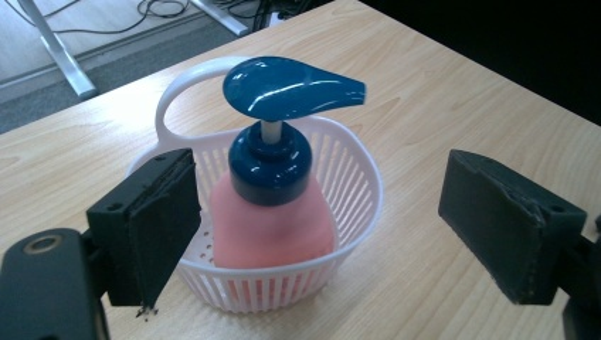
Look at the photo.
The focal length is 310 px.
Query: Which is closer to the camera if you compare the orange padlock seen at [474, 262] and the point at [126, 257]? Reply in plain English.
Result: I can't spot any orange padlock.
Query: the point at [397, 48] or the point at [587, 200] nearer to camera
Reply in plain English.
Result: Out of the point at [397, 48] and the point at [587, 200], closest to the camera is the point at [587, 200].
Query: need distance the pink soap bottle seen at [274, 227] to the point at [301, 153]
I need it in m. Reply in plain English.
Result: The 3D distance between the pink soap bottle seen at [274, 227] and the point at [301, 153] comes to 0.04 m.
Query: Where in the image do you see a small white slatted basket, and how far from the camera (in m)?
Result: [355, 184], 0.20 m
